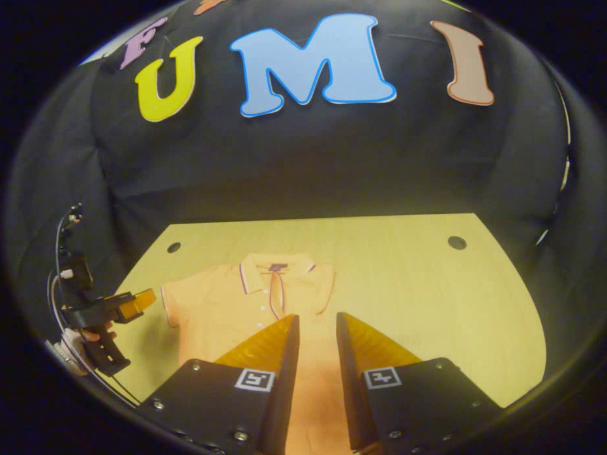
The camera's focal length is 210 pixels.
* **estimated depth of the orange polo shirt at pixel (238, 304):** 39.1 centimetres
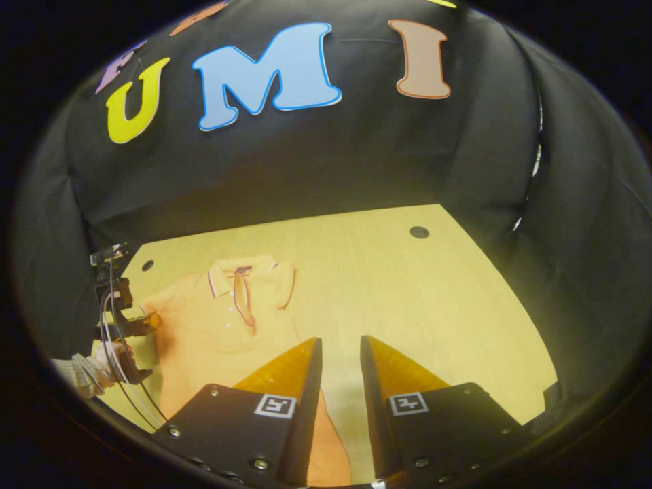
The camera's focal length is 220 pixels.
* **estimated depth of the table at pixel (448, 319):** 32.6 centimetres
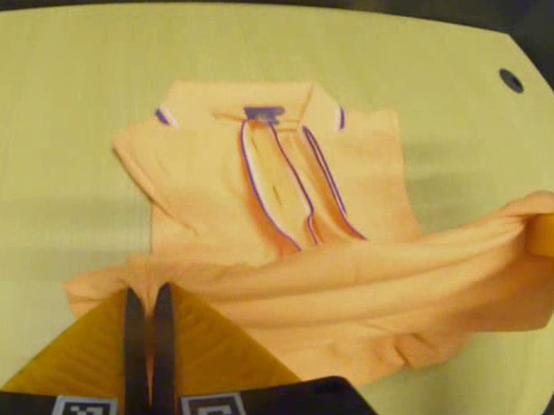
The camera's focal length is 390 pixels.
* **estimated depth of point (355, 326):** 23.1 centimetres
